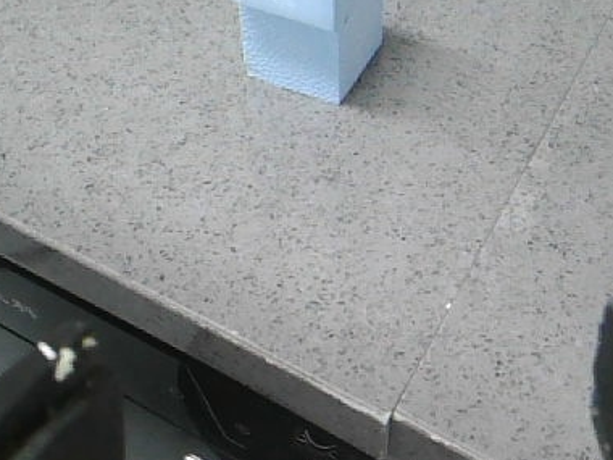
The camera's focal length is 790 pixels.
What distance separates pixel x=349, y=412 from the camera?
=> 13.2 inches
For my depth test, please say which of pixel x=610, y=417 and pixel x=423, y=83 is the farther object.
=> Pixel x=423, y=83
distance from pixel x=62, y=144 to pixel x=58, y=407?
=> 13.7 inches
